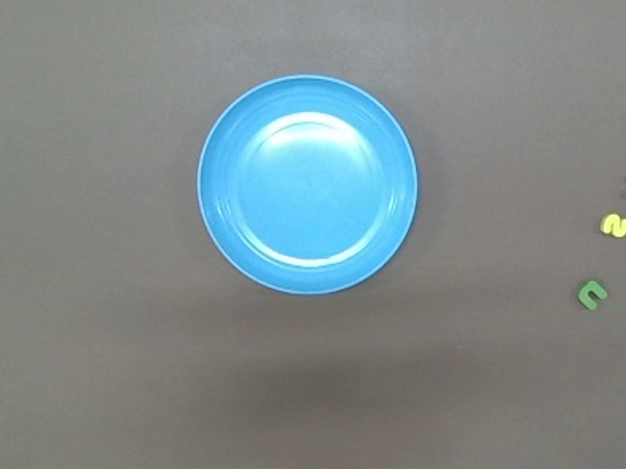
> From the camera, how far is the point at (x=585, y=379) in centimetres?
About 58.8 cm.
> what is distance of the point at (x=503, y=153) to the camera
I need it in centimetres.
About 56.3 cm.
> Estimate the distance that separates the point at (x=503, y=153) and the point at (x=399, y=18). I need it in centimetres.
About 15.6 cm.
